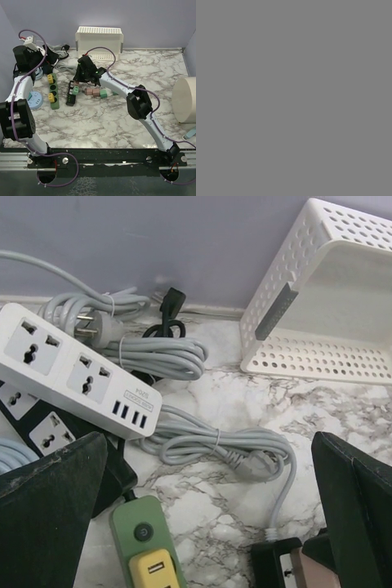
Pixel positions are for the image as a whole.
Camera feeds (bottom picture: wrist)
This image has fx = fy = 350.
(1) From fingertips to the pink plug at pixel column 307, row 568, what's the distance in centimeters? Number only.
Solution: 24.6
